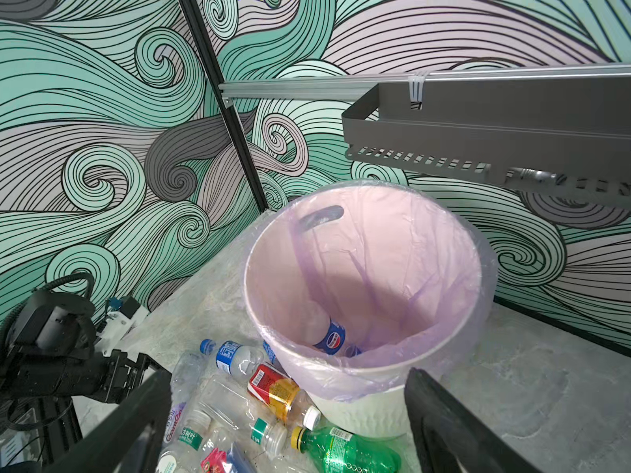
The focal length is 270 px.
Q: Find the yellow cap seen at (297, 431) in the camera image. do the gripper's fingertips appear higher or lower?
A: higher
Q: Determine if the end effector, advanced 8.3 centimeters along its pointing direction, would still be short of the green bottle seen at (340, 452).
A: yes
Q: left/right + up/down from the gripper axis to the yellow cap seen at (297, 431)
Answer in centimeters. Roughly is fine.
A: right by 2 centimeters, then down by 38 centimeters
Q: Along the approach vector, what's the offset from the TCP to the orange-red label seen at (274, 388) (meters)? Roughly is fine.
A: 0.24 meters
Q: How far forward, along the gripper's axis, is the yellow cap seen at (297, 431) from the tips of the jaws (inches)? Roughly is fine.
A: 7 inches
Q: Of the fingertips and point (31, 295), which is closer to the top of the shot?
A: point (31, 295)
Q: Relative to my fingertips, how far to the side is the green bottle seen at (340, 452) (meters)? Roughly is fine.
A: right by 0.08 meters
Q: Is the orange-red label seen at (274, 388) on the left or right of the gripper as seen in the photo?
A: left
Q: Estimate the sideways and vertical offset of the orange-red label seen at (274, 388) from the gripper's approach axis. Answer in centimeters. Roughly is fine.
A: left by 2 centimeters, then down by 35 centimeters
